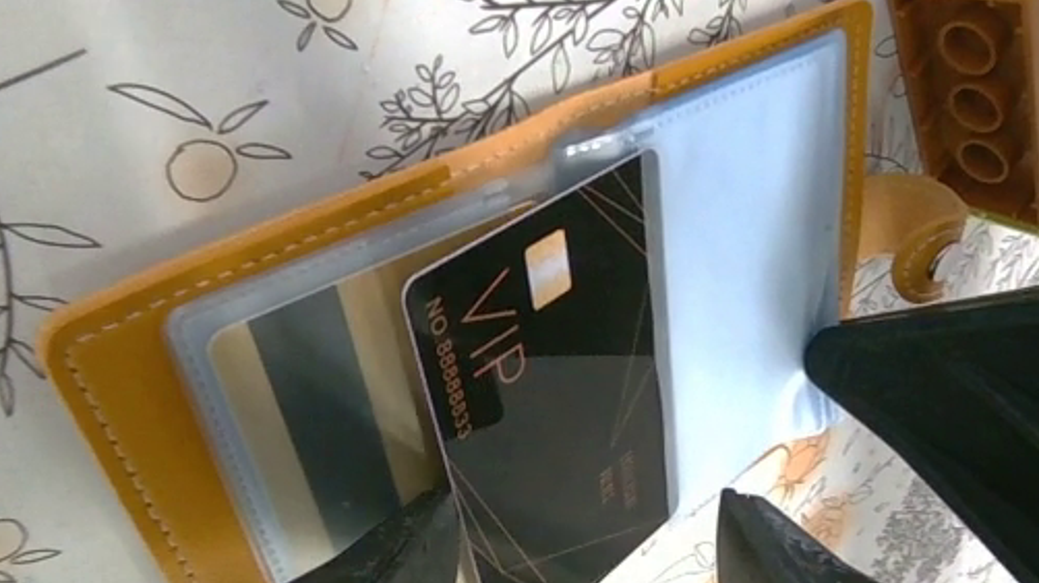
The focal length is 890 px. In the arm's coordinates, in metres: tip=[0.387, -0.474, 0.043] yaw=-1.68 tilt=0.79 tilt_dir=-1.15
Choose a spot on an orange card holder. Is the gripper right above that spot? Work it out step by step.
Orange card holder: pixel (114, 391)
Spot straight below the gripper: (532, 472)
Offset right in the image ≈ -0.060 m
Offset up in the image ≈ 0.036 m
Image right, in the arm's axes = (cos(yaw), sin(yaw)) = (cos(-1.68), sin(-1.68)) = (-0.109, -0.994)
Image up, in the arm's axes = (-sin(yaw), cos(yaw)) = (0.994, -0.109)
Move = offset right · image right + offset up · image up = -0.060 · (-0.109, -0.994) + 0.036 · (0.994, -0.109) = (0.042, 0.056) m
Target = tip + move = (0.387, -0.474) + (0.042, 0.056) = (0.429, -0.418) m
Length of the move = √(0.042² + 0.056²) = 0.070 m
Lined up (within 0.02 m)? 0.070 ≥ 0.02, so no
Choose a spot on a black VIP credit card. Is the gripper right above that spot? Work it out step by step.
Black VIP credit card: pixel (559, 412)
Spot straight below the gripper: (532, 472)
Offset right in the image ≈ 0.006 m
Offset up in the image ≈ 0.010 m
Image right, in the arm's axes = (cos(yaw), sin(yaw)) = (cos(-1.68), sin(-1.68)) = (-0.109, -0.994)
Image up, in the arm's axes = (-sin(yaw), cos(yaw)) = (0.994, -0.109)
Move = offset right · image right + offset up · image up = 0.006 · (-0.109, -0.994) + 0.010 · (0.994, -0.109) = (0.009, -0.007) m
Target = tip + move = (0.387, -0.474) + (0.009, -0.007) = (0.396, -0.481) m
Length of the move = √(0.009² + (-0.007)²) = 0.011 m
Lined up (within 0.02 m)? 0.011 < 0.02, so yes
